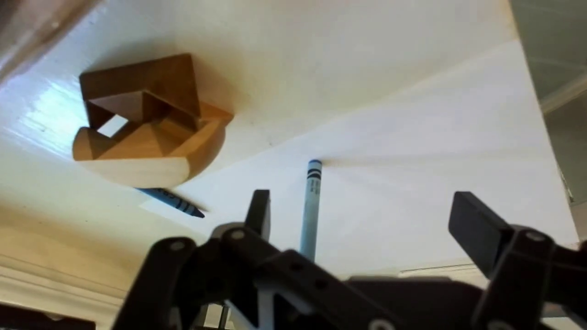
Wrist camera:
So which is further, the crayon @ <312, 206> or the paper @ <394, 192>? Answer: the paper
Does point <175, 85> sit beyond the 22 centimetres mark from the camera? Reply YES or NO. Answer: NO
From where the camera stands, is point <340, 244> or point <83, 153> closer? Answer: point <83, 153>
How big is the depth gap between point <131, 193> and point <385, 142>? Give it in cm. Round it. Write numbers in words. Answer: eight centimetres
